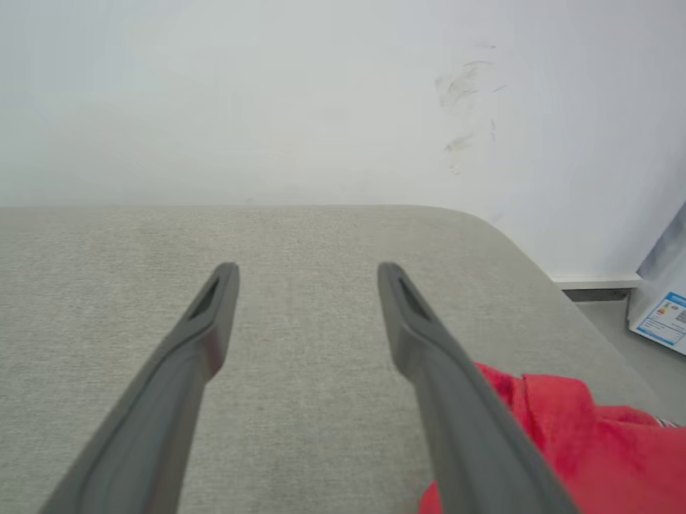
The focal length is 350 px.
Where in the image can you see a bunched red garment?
(599, 442)

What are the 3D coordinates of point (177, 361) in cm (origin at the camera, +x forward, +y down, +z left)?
(7.0, 2.2, 3.5)

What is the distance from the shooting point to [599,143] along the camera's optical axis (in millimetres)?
646

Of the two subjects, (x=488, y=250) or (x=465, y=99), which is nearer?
(x=488, y=250)

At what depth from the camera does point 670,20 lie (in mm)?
541

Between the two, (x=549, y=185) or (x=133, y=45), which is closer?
(x=133, y=45)

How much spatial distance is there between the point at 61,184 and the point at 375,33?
1.810 feet

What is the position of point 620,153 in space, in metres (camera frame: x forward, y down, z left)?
(0.664, -0.185, -0.494)

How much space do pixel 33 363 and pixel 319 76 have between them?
0.485 meters

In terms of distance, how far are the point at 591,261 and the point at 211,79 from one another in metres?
0.841

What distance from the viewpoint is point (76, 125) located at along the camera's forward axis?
1.595 feet

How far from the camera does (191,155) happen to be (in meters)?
0.543

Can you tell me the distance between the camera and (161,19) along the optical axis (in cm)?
43.4

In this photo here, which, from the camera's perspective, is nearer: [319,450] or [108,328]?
[319,450]

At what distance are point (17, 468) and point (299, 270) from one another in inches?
8.60

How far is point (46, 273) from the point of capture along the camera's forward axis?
0.260 metres

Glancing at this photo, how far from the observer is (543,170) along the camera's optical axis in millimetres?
660

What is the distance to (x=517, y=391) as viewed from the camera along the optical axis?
7.37 inches
